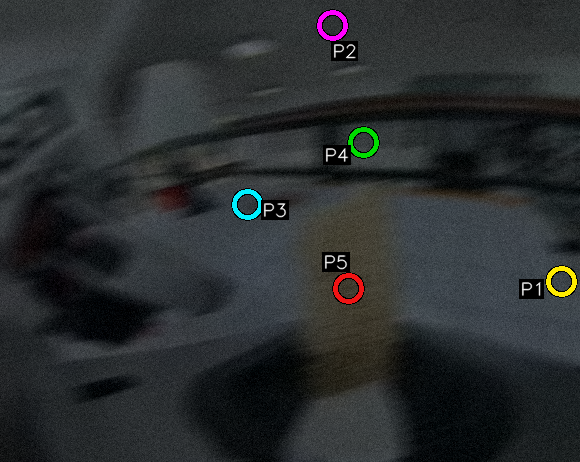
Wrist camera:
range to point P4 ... 5.20 meters.
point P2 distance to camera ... 3.50 meters.
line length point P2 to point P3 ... 5.08 meters.
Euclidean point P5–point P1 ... 0.27 meters.
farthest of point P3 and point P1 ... Point P3.
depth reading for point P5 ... 0.09 meters.
